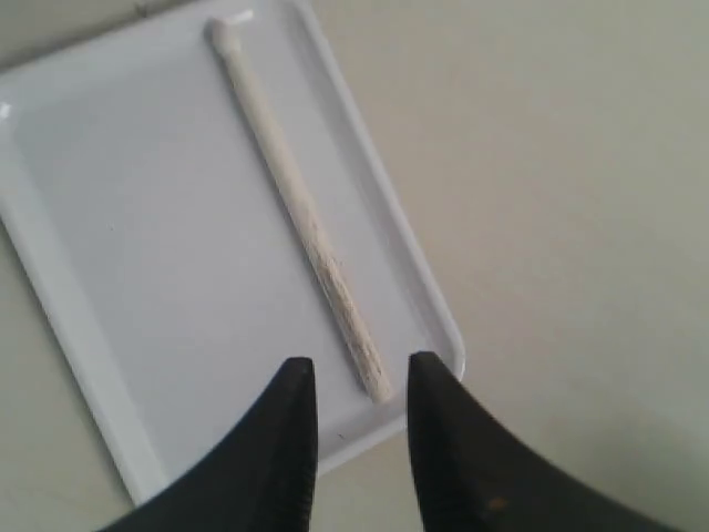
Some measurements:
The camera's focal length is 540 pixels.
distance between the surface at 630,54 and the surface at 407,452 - 29.4 cm
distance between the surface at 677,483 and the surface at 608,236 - 15.9 cm
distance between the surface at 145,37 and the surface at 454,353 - 25.2 cm
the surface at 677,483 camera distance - 34.4 cm
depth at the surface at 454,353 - 32.4 cm
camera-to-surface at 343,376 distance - 31.7 cm
